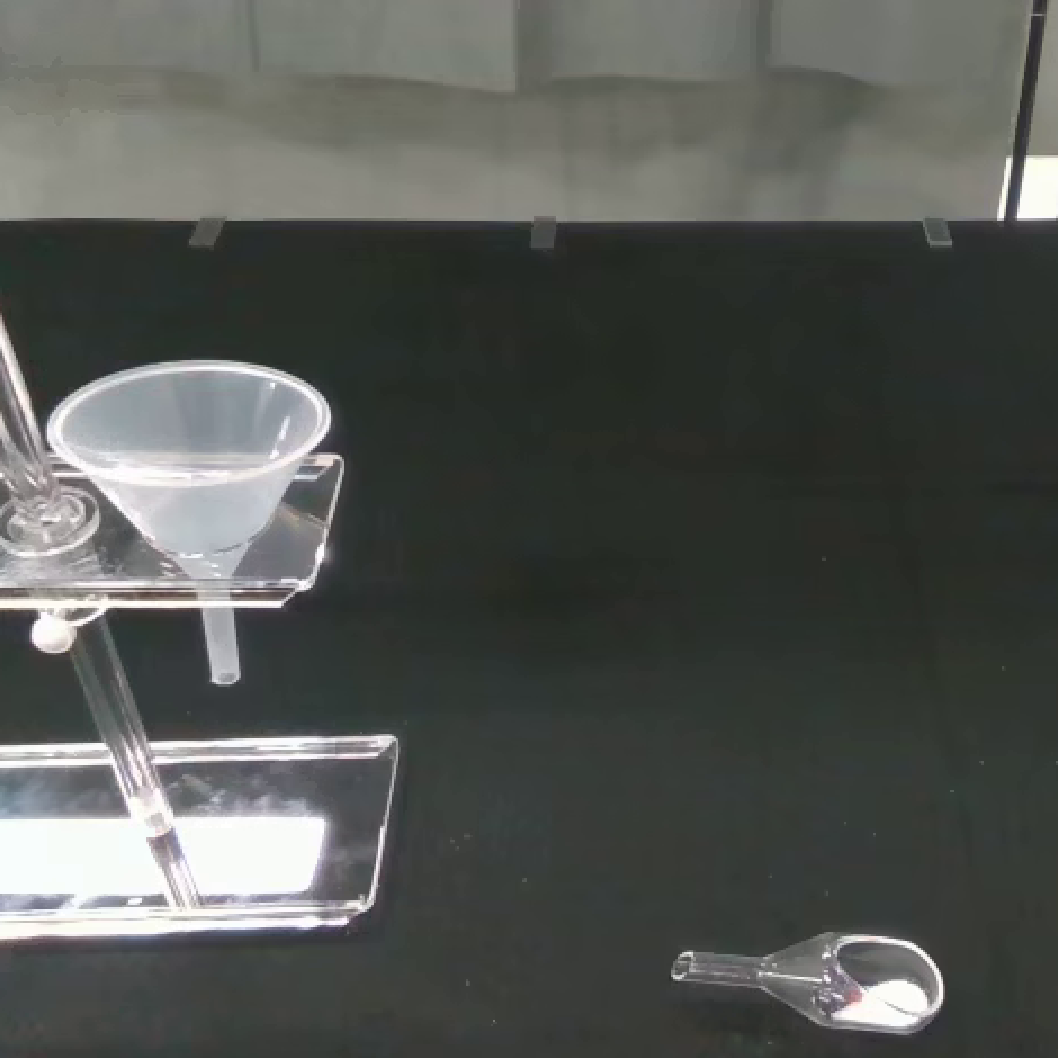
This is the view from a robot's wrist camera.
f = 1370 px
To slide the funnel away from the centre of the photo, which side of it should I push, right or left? right
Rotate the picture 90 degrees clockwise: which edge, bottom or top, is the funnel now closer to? top
